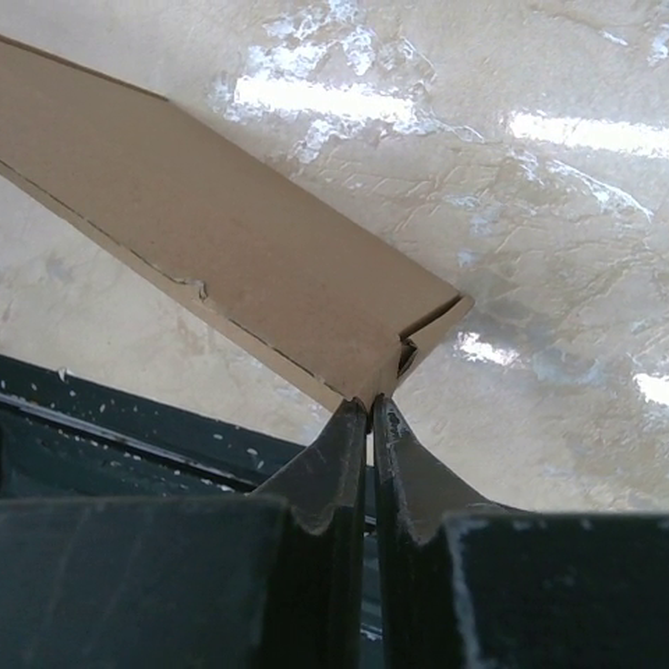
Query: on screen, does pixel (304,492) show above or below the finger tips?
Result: below
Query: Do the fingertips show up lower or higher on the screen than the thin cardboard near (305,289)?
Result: lower
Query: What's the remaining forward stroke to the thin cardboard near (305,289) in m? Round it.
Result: about 0.04 meters
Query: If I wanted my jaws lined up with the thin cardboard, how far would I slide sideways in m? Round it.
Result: left 0.02 meters
